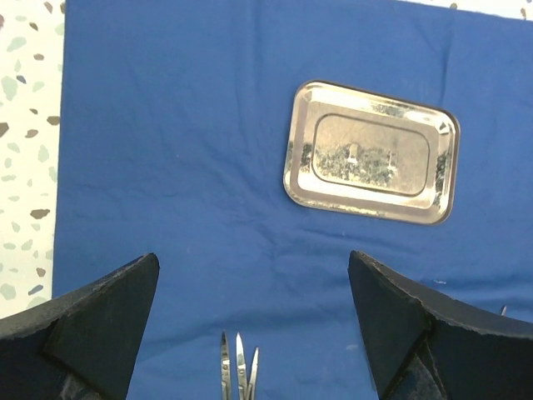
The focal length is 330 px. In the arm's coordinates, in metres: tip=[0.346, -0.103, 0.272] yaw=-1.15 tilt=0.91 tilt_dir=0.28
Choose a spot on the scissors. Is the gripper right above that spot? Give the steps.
Scissors: at (246, 387)
Going straight down, the gripper lands at: (223, 233)
Gap right in the picture ≈ 0.031 m
Gap up in the picture ≈ -0.188 m
Picture right, in the arm's axes = (cos(yaw), sin(yaw)) = (cos(-1.15), sin(-1.15)) = (0.408, -0.913)
Picture up, in the arm's axes = (-sin(yaw), cos(yaw)) = (0.913, 0.408)
Move = gap right × picture right + gap up × picture up = 0.031 × (0.408, -0.913) + (-0.188) × (0.913, 0.408) = (-0.159, -0.105) m
Target = tip + move = (0.346, -0.103) + (-0.159, -0.105) = (0.187, -0.208) m
Length of the move = √((-0.159)² + (-0.105)²) = 0.191 m
Lined up (within 0.02 m)? 0.191 ≥ 0.02, so no
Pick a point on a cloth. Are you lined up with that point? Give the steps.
Cloth: at (180, 87)
Going straight down, the gripper lands at: (223, 233)
Gap right in the picture ≈ -0.055 m
Gap up in the picture ≈ 0.176 m
Picture right, in the arm's axes = (cos(yaw), sin(yaw)) = (cos(-1.15), sin(-1.15)) = (0.408, -0.913)
Picture up, in the arm's axes = (-sin(yaw), cos(yaw)) = (0.913, 0.408)
Move = gap right × picture right + gap up × picture up = -0.055 × (0.408, -0.913) + 0.176 × (0.913, 0.408) = (0.138, 0.122) m
Target = tip + move = (0.346, -0.103) + (0.138, 0.122) = (0.484, 0.019) m
Length of the move = √(0.138² + 0.122²) = 0.184 m
Lined up (within 0.02 m)? 0.184 ≥ 0.02, so no
